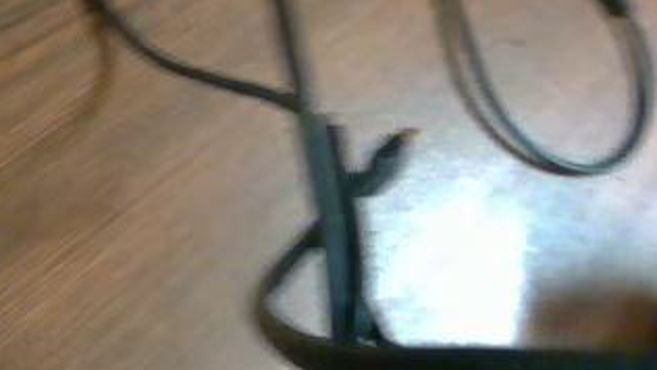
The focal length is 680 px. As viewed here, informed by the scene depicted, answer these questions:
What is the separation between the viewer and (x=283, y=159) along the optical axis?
314 mm

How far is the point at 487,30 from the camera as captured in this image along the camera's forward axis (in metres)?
0.40

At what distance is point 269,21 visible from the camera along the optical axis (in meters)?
0.33

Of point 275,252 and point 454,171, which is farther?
point 454,171

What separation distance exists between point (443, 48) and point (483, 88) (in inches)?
1.20

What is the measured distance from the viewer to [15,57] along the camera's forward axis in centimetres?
26.0

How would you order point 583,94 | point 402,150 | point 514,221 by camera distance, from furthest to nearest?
1. point 583,94
2. point 514,221
3. point 402,150

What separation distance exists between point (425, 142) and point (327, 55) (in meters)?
0.07

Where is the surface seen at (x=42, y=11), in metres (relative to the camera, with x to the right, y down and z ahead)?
(-0.122, -0.074, 0.269)

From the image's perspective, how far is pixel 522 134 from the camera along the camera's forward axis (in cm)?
39.1

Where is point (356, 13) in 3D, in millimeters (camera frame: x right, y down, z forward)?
(13, -88, 353)

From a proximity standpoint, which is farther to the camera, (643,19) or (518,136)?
(643,19)

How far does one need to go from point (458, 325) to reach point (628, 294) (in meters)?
0.12

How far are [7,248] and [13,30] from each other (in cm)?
9.2

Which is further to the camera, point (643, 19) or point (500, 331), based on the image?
point (643, 19)

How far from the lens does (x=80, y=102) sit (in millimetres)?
270

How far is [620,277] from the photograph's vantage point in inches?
15.90

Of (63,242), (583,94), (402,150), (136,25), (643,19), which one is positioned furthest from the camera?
(643,19)

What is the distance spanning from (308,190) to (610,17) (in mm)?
247

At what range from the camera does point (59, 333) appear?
0.813 ft

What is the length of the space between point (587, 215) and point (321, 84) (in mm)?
170

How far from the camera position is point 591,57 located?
43.3 centimetres

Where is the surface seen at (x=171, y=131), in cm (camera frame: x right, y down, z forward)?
(-6.9, -2.3, 28.8)
